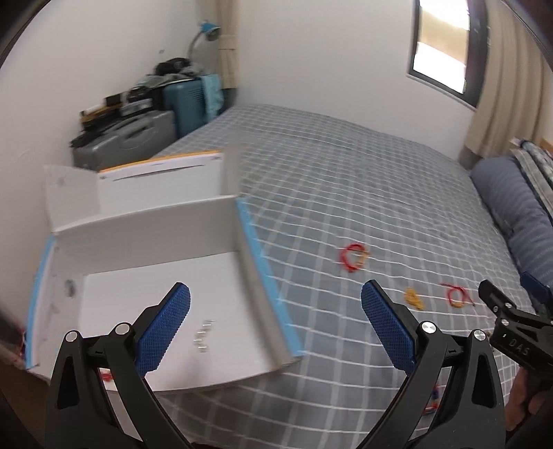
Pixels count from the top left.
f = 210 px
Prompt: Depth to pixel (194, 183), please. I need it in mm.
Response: 484 mm.

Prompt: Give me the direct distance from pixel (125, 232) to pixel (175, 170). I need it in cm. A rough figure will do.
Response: 25 cm.

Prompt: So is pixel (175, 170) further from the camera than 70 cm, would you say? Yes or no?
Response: No.

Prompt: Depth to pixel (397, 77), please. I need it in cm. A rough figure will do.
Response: 78 cm.

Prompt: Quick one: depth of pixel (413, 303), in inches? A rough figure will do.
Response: 12 in.

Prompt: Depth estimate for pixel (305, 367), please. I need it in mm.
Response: 239 mm.

